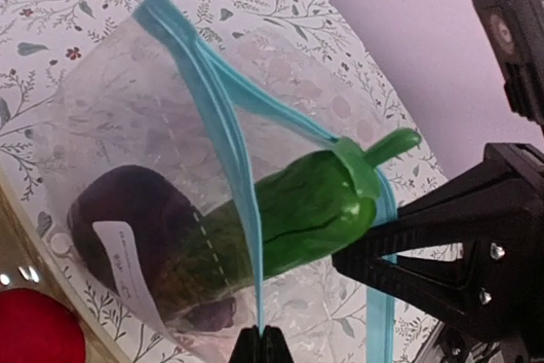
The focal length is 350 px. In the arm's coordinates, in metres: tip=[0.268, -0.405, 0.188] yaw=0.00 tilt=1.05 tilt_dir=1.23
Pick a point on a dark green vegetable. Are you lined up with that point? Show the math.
Dark green vegetable: pixel (309, 209)
Going straight down, the gripper lands at: (137, 336)
Offset right in the picture ≈ 0.007 m
Offset up in the picture ≈ 0.038 m
Picture right, in the arm's axes = (cos(yaw), sin(yaw)) = (cos(0.00), sin(0.00)) = (1.000, 0.000)
Picture up, in the arm's axes = (-sin(yaw), cos(yaw)) = (0.000, 1.000)
Move = offset right × picture right + offset up × picture up = 0.007 × (1.000, 0.000) + 0.038 × (0.000, 1.000) = (0.007, 0.038) m
Goal = tip + move = (0.268, -0.405) + (0.007, 0.038) = (0.275, -0.367) m
Distance to move = √(0.007² + 0.038²) = 0.039 m
Lined up (within 0.02 m)? 0.039 ≥ 0.02, so no
